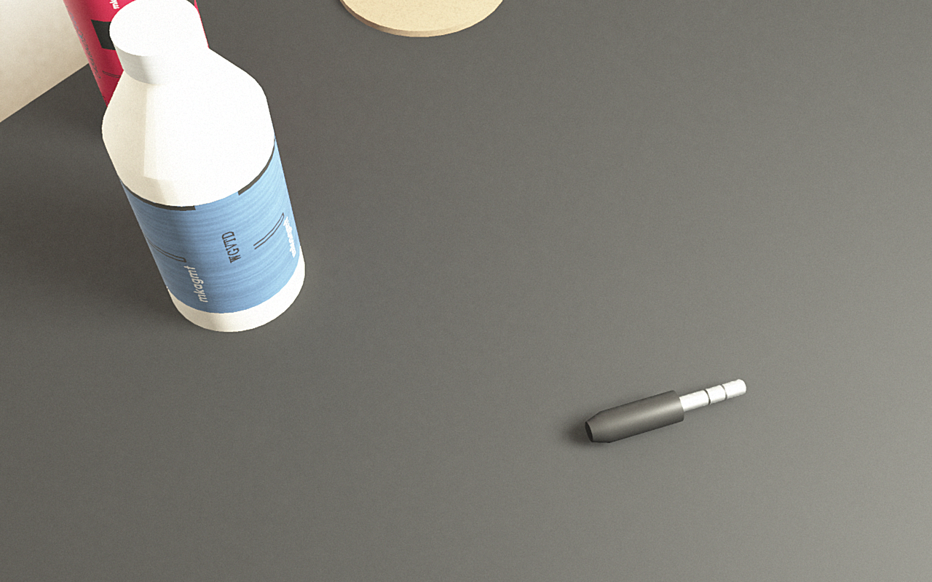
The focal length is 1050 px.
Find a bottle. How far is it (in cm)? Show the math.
Location: (201, 170)
Edges: (126, 193), (273, 131)
Apparent size = √((273 − 126)² + (193 − 131)²) = 160 px
True size ≈ 5.9 cm
Distance = focal length × true size ÷ apparent size = 1050 × 5.9 ÷ 160 = 38.7 cm
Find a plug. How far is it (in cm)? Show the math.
Location: (654, 412)
Edges: (587, 432), (745, 385)
Apparent size = √((745 − 587)² + (432 − 385)²) = 165 px
True size ≈ 7.0 cm
Distance = focal length × true size ÷ apparent size = 1050 × 7.0 ÷ 165 = 44.5 cm
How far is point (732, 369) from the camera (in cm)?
44.6
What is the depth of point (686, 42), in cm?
55.9
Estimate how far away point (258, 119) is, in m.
0.386
